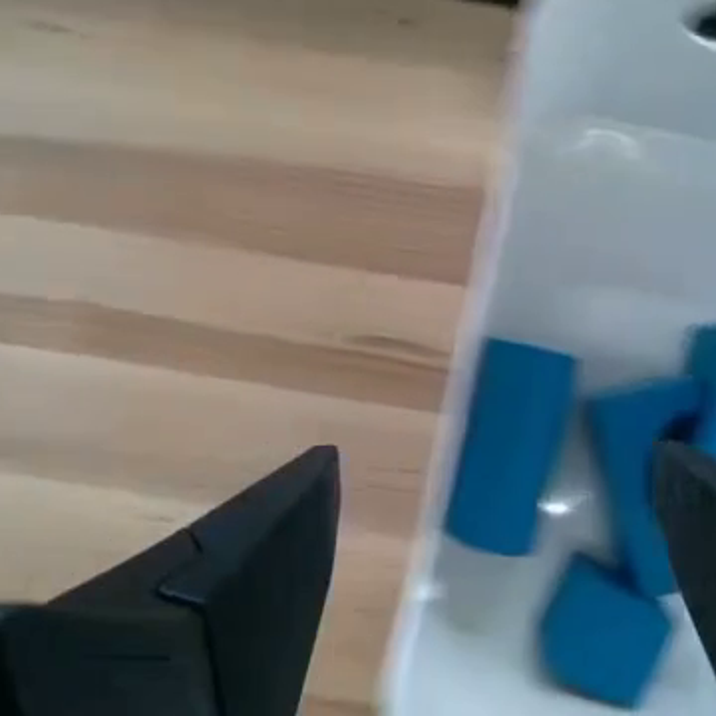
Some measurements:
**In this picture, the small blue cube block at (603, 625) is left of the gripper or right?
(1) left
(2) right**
(2)

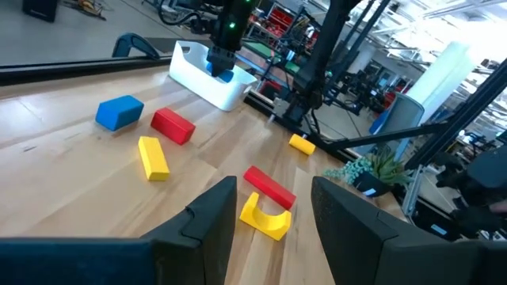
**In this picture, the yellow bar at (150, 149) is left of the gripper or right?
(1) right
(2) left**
(2)

